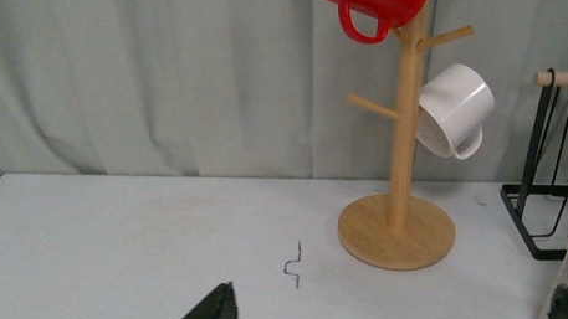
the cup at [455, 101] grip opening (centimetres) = 7
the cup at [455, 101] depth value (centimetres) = 47
